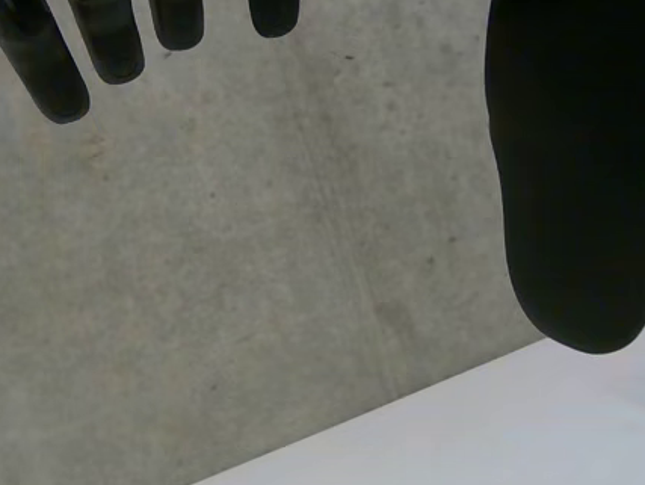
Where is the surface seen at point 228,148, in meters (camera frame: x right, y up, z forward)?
(-0.111, 0.111, 0.696)

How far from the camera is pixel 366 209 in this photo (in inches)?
29.17

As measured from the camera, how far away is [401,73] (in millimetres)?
745

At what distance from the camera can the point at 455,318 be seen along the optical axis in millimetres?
777

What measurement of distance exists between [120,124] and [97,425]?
0.348 m

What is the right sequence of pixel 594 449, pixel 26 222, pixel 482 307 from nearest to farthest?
pixel 594 449 < pixel 26 222 < pixel 482 307

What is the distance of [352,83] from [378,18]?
0.290 ft

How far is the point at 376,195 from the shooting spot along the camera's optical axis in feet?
2.440

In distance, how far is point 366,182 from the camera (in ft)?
2.426

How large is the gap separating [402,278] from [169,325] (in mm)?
292

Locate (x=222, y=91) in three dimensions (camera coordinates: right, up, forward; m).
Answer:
(-0.118, 0.178, 0.691)

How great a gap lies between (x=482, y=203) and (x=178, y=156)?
389mm

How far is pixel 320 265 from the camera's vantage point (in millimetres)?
729

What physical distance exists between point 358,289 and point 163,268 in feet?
0.783

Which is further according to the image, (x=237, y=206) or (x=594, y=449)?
(x=237, y=206)

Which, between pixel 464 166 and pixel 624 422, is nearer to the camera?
pixel 624 422

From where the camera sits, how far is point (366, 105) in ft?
2.413

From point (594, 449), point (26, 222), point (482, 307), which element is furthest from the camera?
point (482, 307)

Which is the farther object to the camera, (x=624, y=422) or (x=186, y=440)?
(x=186, y=440)

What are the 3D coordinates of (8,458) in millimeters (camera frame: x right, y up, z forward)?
(-355, -245, 648)

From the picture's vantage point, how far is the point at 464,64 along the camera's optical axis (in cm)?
76.5

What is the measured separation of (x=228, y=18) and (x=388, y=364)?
0.466m

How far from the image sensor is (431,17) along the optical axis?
0.752 metres
